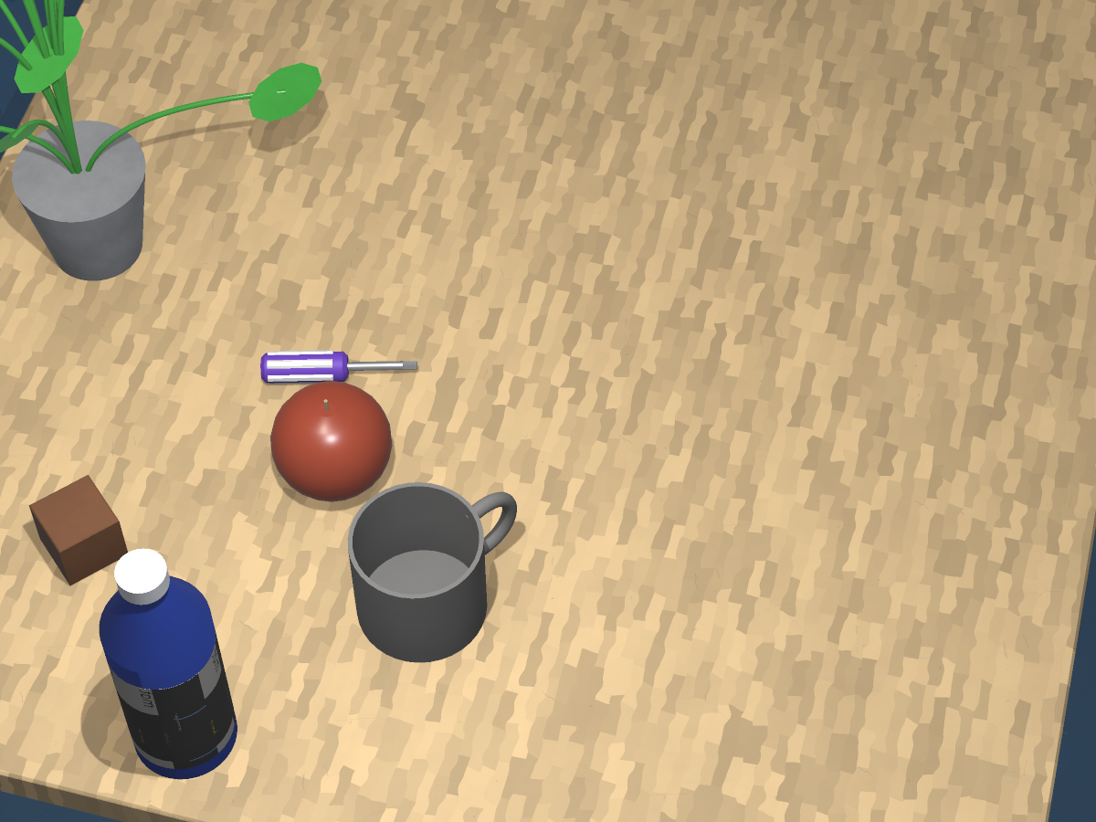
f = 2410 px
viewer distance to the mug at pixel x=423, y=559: 1.62 metres
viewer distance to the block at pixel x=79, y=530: 1.59 metres
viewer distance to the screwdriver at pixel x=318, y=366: 1.69 metres
